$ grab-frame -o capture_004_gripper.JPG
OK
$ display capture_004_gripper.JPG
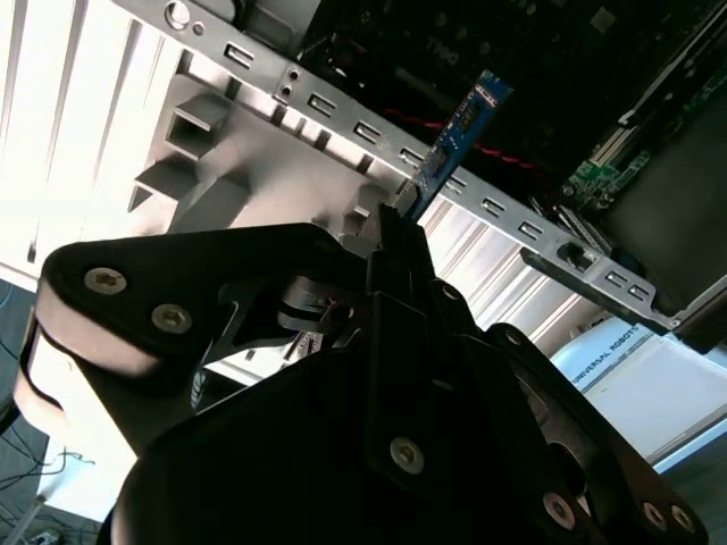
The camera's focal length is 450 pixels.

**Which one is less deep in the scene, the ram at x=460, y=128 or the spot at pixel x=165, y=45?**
It looks like the ram at x=460, y=128 is nearer.

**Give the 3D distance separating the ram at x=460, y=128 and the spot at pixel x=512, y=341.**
It's about 2.7 inches.

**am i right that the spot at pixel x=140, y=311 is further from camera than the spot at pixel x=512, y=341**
nope

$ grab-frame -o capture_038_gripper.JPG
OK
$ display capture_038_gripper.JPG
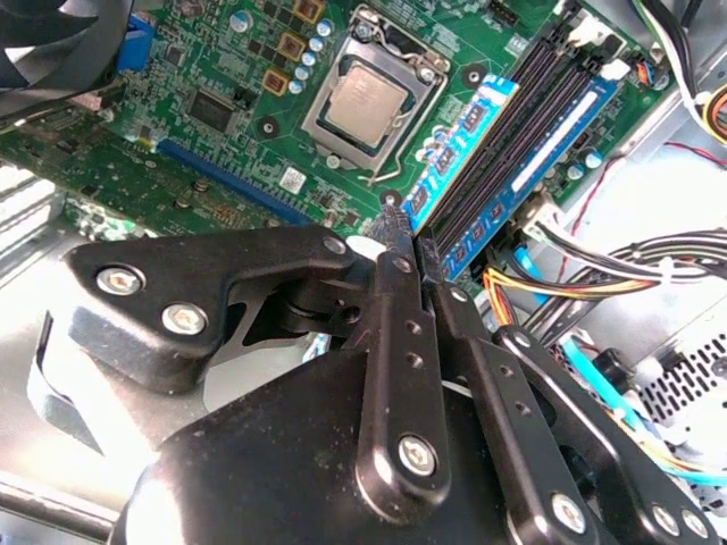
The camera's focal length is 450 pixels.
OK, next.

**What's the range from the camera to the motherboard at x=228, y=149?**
The motherboard at x=228, y=149 sits about 9.4 inches away.

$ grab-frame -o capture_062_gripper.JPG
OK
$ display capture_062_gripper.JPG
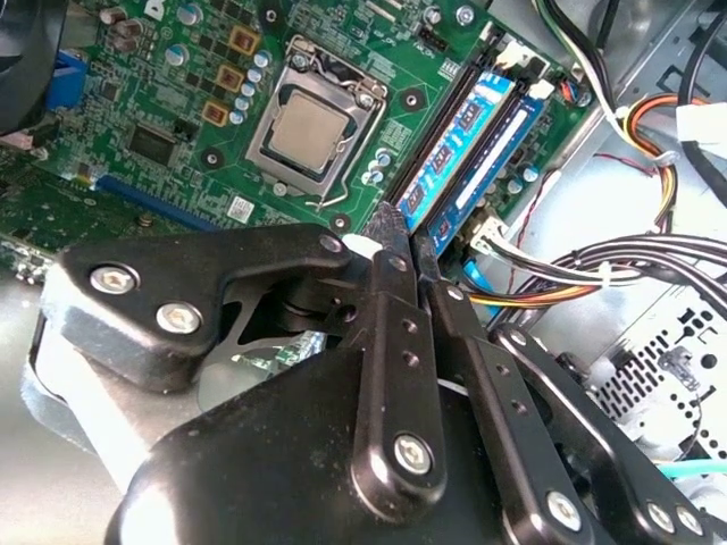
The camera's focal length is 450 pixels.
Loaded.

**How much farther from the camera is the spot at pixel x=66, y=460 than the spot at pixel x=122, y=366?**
Around 5.1 inches, I think.

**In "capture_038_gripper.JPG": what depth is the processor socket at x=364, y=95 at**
Depth: 8.5 inches.

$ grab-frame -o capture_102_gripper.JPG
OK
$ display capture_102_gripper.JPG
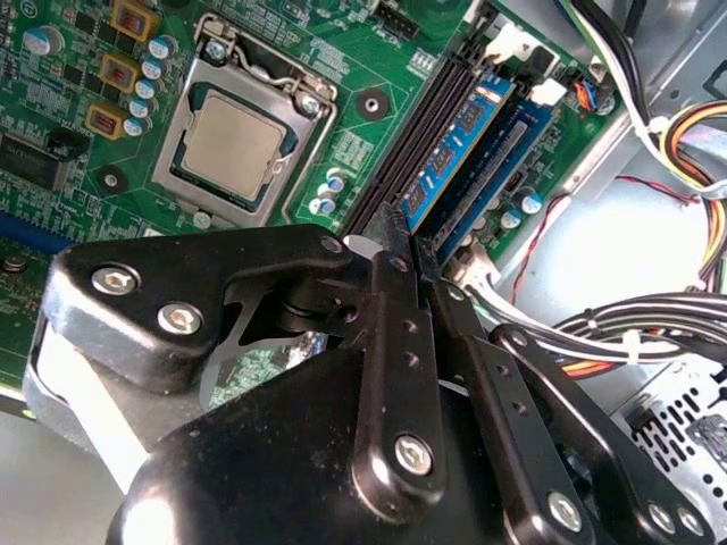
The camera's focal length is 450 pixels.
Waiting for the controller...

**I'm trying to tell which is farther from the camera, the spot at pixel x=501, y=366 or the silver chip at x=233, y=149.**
The silver chip at x=233, y=149 lies farther out.

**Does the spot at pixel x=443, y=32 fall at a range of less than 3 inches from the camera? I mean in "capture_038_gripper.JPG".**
nope

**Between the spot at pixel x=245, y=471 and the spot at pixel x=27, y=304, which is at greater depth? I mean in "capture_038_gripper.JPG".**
I'd go with the spot at pixel x=27, y=304.

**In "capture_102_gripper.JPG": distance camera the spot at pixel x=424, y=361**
I'd say 3.4 inches.

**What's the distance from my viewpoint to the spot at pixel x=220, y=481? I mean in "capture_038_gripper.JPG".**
2.3 inches or so.

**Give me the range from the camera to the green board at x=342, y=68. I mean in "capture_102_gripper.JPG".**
I'd estimate 6.1 inches.

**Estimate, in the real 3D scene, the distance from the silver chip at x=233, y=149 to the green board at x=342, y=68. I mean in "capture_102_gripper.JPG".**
About 1.9 inches, straight-line.

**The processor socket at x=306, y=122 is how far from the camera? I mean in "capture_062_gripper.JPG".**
It's roughly 8.6 inches from the lens.

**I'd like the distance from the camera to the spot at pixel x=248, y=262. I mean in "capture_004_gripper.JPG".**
I'd estimate 3.9 inches.

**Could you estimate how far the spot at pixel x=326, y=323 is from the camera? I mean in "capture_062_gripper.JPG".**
Its depth is about 4.5 inches.

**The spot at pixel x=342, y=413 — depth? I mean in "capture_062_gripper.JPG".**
3.0 inches from the camera.

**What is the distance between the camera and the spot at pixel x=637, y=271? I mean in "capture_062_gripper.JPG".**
8.1 inches or so.

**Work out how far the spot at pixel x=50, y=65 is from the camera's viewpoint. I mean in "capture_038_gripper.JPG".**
Around 5.8 inches.

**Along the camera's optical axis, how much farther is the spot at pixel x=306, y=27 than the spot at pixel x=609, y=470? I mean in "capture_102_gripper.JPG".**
Roughly 2.2 inches farther from the camera.

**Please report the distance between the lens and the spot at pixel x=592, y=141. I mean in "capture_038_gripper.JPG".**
I'd say 8.8 inches.

